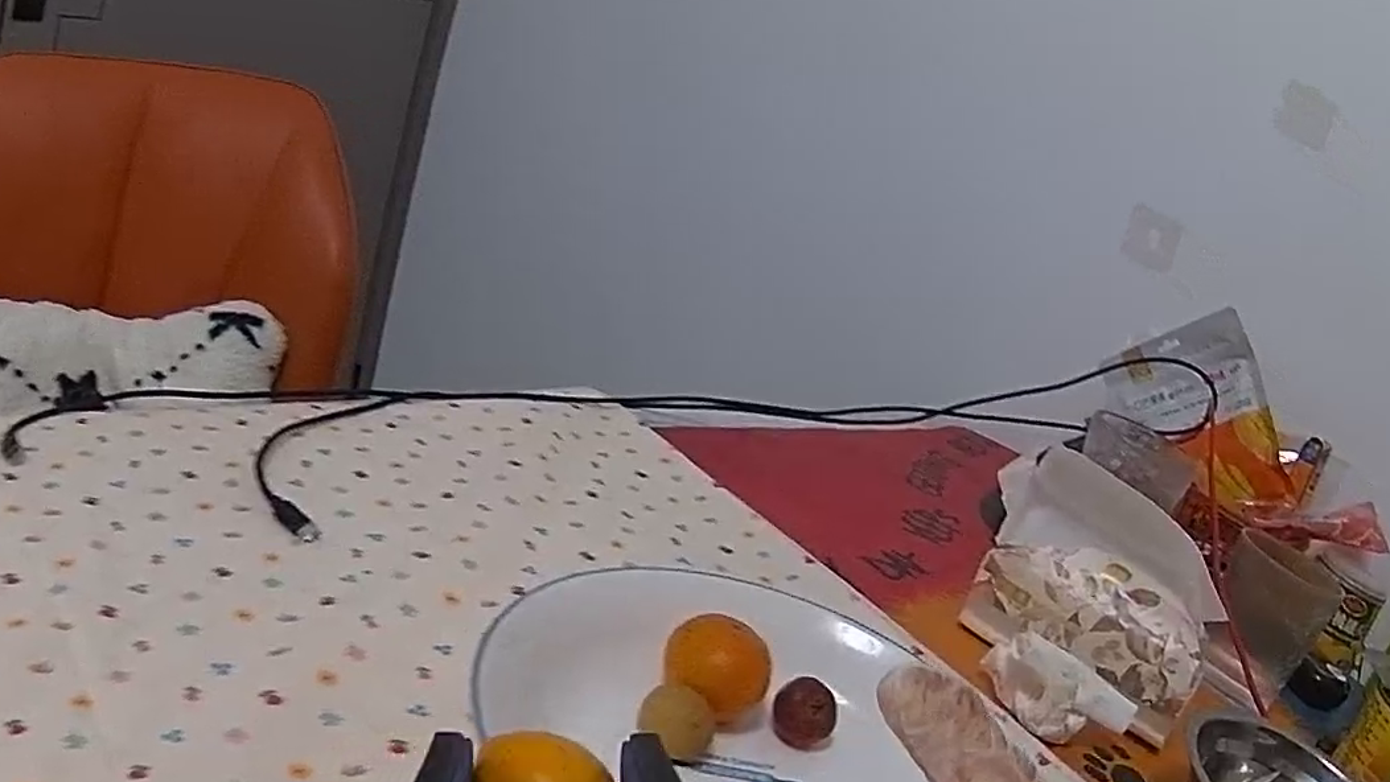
[request] What's the minimum gripper opening that fits around the orange near <711, 653>, in mm?
[reply] 41 millimeters.
[request] What's the camera depth reading for the orange near <711, 653>, in mm?
[reply] 354 millimeters.
